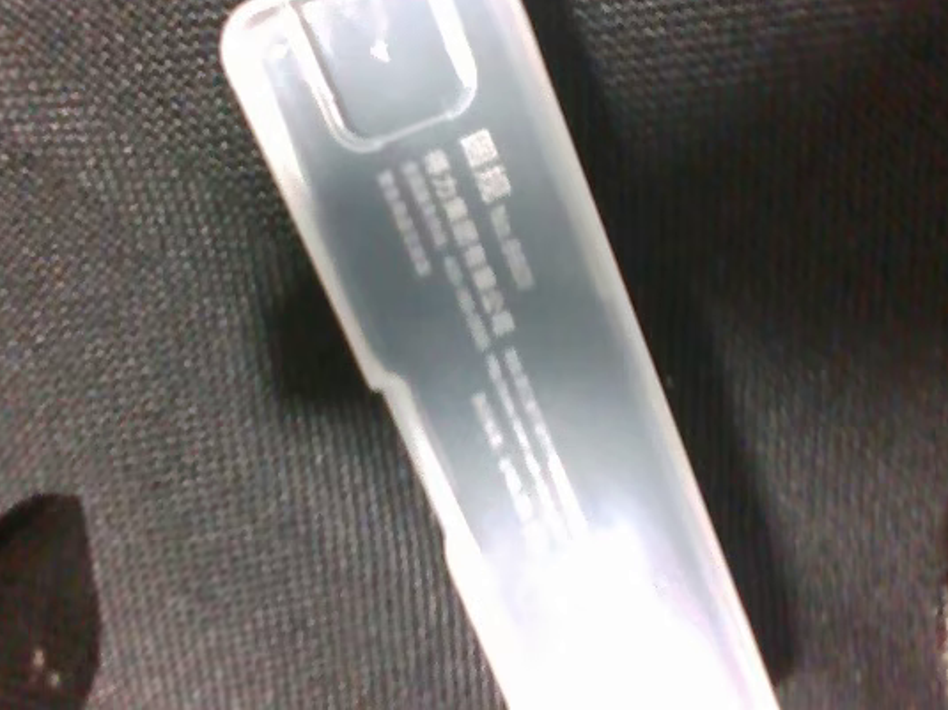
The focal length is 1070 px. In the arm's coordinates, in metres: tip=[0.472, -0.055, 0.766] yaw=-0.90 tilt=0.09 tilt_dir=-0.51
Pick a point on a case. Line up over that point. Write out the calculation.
Case: at (482, 340)
Where the gripper would land: (511, 497)
Error right in the image: about -0.003 m
Error up in the image: about 0.022 m
Image right, in the arm's axes = (cos(yaw), sin(yaw)) = (cos(-0.90), sin(-0.90)) = (0.622, -0.783)
Image up, in the arm's axes = (-sin(yaw), cos(yaw)) = (0.783, 0.622)
Move = error right * image right + error up * image up = -0.003 * (0.622, -0.783) + 0.022 * (0.783, 0.622) = (0.015, 0.016) m
Target = tip + move = (0.472, -0.055) + (0.015, 0.016) = (0.487, -0.039) m
Length of the move = sqrt(0.015^2 + 0.016^2) = 0.022 m
Lined up already (within 0.02 m)? 0.022 >= 0.02, so no
